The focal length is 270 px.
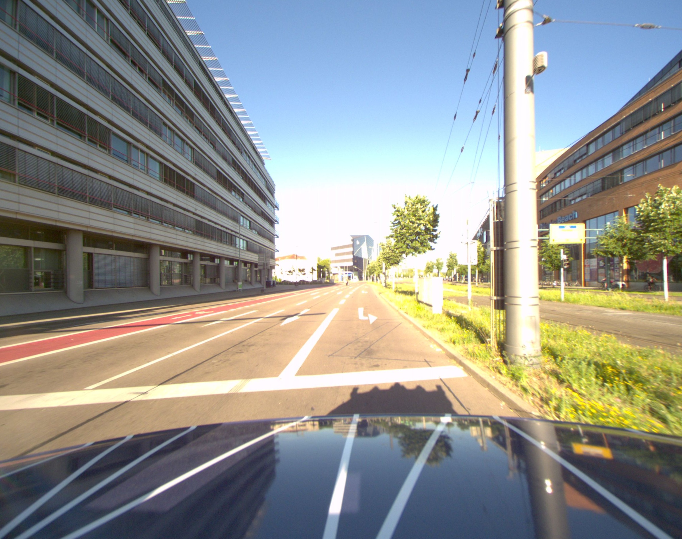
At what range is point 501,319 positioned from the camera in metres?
4.66

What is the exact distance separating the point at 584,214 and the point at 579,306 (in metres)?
36.6

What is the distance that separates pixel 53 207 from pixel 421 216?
17.7m

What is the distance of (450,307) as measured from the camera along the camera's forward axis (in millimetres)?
13844

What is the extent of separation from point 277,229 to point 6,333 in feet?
174

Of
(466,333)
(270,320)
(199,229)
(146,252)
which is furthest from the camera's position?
(199,229)

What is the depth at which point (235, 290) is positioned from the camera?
118ft

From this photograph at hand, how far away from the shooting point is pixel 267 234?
52915mm

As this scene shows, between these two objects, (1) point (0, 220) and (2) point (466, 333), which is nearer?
(2) point (466, 333)

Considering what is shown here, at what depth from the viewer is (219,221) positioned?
31098mm

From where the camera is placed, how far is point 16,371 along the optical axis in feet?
19.0

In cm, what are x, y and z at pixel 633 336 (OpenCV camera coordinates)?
(884, 200, 758)

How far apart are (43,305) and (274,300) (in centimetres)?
1281

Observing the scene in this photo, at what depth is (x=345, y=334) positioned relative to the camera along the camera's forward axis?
26.3 ft

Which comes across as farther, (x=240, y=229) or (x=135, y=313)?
(x=240, y=229)

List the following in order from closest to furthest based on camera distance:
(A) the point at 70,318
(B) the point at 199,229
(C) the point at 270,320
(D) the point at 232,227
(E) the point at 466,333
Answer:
(E) the point at 466,333 < (C) the point at 270,320 < (A) the point at 70,318 < (B) the point at 199,229 < (D) the point at 232,227

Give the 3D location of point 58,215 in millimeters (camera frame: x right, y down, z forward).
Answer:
(-13554, -2582, 14035)

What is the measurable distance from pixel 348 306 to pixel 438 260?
47262mm

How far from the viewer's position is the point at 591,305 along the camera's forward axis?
14.7 m

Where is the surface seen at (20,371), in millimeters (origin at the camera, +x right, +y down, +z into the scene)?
(-6402, 2062, 5778)

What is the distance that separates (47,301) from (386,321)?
54.5 ft

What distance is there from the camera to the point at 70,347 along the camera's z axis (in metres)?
7.82

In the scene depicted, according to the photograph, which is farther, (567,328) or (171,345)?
(567,328)
